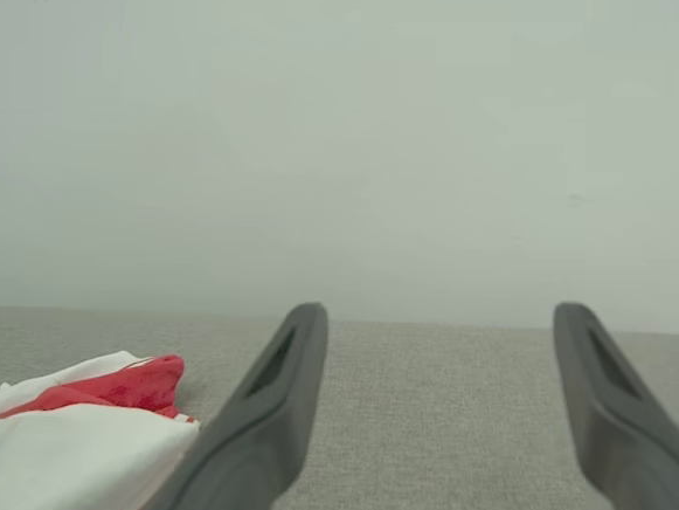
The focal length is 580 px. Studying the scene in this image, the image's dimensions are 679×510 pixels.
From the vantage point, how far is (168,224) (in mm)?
683

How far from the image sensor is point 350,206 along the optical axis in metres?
0.636

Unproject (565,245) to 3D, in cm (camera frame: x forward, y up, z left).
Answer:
(60.4, 1.3, -25.0)

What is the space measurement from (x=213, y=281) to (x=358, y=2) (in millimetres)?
347

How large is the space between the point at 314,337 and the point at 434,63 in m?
0.521

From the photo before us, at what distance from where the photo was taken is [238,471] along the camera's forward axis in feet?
0.257

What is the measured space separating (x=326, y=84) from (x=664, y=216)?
386mm

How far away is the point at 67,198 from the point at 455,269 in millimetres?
445

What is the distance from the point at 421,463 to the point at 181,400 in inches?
6.23

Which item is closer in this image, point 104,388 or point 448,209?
point 104,388

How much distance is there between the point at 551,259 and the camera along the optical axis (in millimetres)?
613

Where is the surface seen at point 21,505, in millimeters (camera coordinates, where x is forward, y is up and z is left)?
(236, -99, 124)

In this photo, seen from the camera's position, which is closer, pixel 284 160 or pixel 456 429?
pixel 456 429

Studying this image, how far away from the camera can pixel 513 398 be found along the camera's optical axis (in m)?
0.357

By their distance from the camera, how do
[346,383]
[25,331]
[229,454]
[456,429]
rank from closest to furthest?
1. [229,454]
2. [456,429]
3. [346,383]
4. [25,331]

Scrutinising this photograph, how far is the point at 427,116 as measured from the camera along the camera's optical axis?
0.588 m

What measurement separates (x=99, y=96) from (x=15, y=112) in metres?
0.100

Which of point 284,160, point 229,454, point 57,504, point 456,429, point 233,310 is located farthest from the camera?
point 233,310

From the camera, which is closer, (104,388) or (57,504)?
(57,504)

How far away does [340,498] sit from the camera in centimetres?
28.2

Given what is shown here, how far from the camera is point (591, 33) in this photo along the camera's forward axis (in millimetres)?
532

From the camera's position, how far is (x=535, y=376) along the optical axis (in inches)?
15.23

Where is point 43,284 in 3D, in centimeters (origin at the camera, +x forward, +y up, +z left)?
(74.3, -3.7, 35.2)
